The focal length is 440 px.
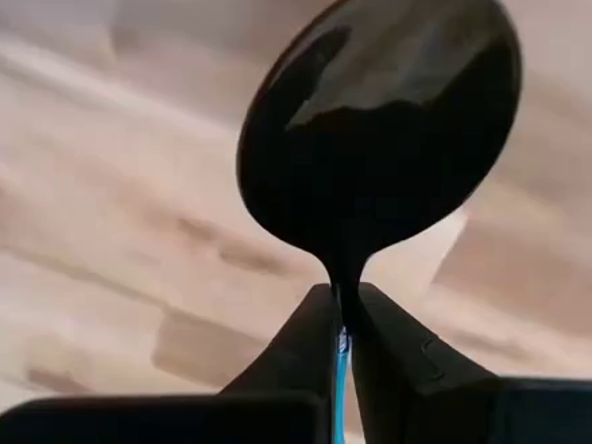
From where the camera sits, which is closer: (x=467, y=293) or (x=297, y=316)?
(x=297, y=316)

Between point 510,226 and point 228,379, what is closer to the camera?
point 510,226

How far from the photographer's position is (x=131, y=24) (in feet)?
0.491

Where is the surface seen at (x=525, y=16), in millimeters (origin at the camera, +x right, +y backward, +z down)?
(70, -133, -63)

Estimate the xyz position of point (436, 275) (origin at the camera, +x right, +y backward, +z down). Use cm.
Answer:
(5.7, -17.6, 2.2)

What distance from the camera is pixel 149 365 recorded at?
22.0 cm

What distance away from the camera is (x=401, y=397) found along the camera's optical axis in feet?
0.201

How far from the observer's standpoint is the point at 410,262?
0.175 meters

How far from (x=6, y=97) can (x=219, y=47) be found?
0.088 metres

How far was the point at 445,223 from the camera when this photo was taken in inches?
6.46

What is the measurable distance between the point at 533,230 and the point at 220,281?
0.418 feet

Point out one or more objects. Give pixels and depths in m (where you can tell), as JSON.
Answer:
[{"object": "dark spoon bowl", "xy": [383, 109], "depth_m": 0.088}, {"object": "teal handle", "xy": [341, 363]}]

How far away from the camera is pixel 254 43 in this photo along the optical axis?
14.7 cm

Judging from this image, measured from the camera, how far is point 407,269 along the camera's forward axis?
177mm

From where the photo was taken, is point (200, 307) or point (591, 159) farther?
point (200, 307)

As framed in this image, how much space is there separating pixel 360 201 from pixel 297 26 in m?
0.078

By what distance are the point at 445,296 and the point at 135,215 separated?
0.133m

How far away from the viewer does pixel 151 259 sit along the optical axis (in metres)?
0.192
